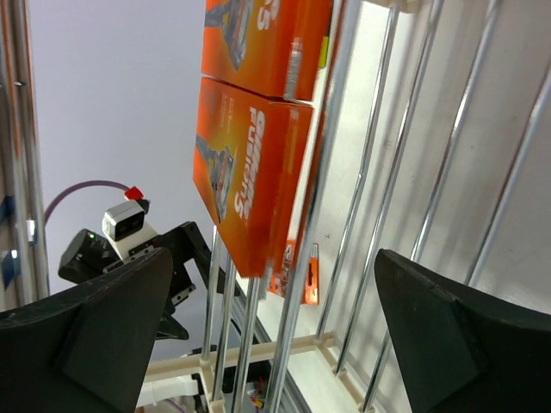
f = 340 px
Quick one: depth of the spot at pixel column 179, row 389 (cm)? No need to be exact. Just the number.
65

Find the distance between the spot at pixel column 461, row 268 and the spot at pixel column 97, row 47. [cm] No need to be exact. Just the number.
77

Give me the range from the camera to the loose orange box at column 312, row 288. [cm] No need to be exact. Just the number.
53

